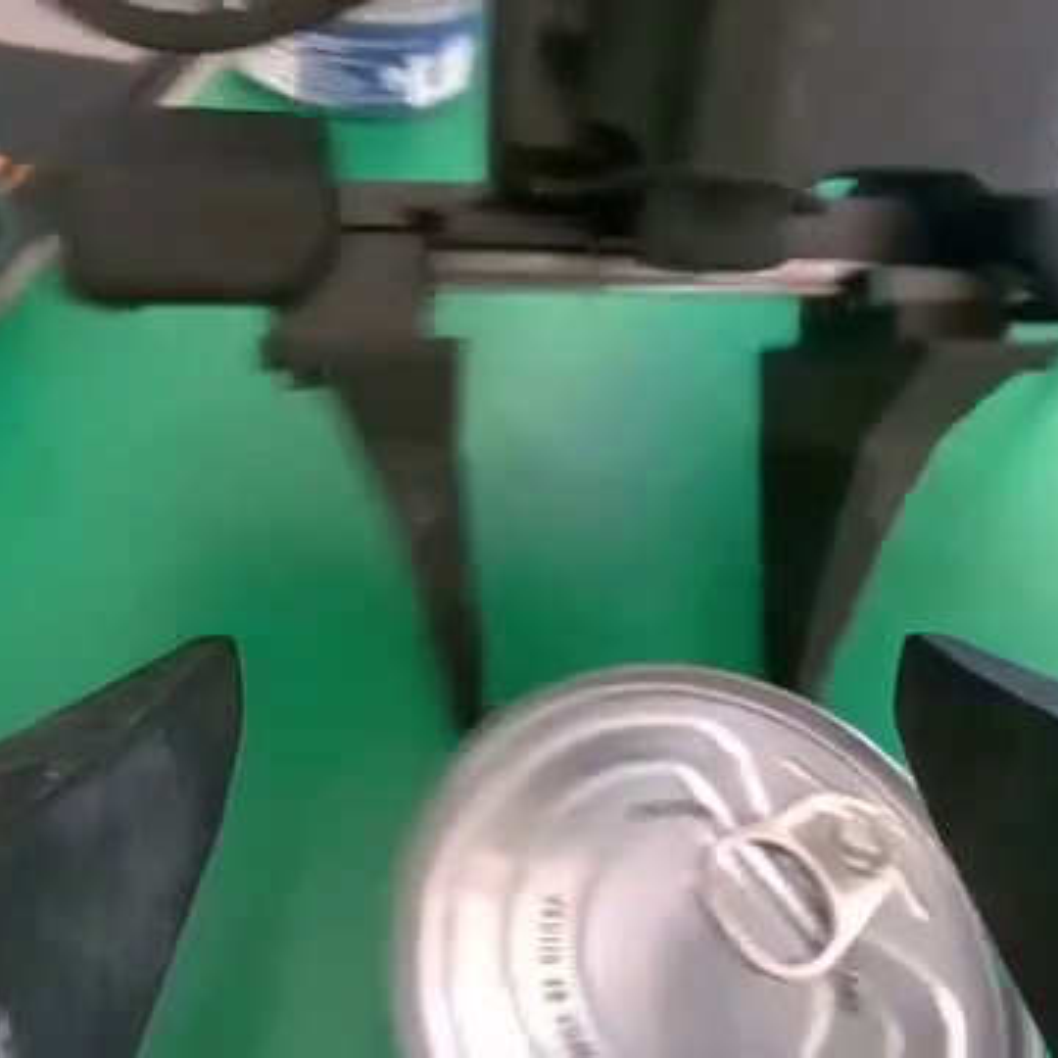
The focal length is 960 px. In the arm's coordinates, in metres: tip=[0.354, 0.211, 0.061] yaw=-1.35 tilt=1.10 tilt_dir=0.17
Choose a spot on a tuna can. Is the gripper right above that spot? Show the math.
Tuna can: pixel (686, 897)
Going straight down, the gripper lands at: (548, 844)
Gap right in the picture ≈ 0.019 m
Gap up in the picture ≈ -0.006 m
Picture right, in the arm's axes = (cos(yaw), sin(yaw)) = (cos(-1.35), sin(-1.35)) = (0.219, -0.976)
Picture up, in the arm's axes = (-sin(yaw), cos(yaw)) = (0.976, 0.219)
Move = gap right × picture right + gap up × picture up = 0.019 × (0.219, -0.976) + (-0.006) × (0.976, 0.219) = (-0.002, -0.020) m
Target = tip + move = (0.354, 0.211) + (-0.002, -0.020) = (0.352, 0.191) m
Length of the move = √((-0.002)² + (-0.020)²) = 0.02010 m
Lined up (within 0.02 m)? 0.02010 ≥ 0.02, so no
